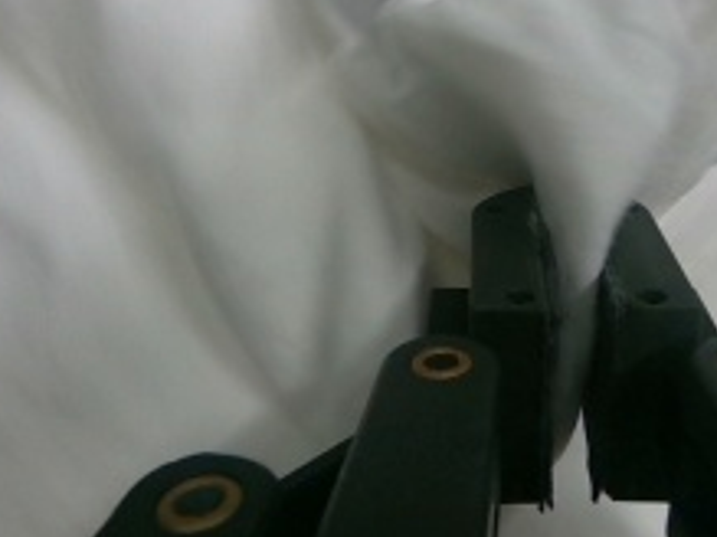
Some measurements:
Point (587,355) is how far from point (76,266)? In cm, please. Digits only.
7.4
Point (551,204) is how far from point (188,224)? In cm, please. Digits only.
5.5
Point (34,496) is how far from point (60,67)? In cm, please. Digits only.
6.9
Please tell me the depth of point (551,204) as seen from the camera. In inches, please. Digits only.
4.0
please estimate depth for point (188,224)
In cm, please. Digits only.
11.5
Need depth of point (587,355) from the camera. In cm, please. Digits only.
8.9
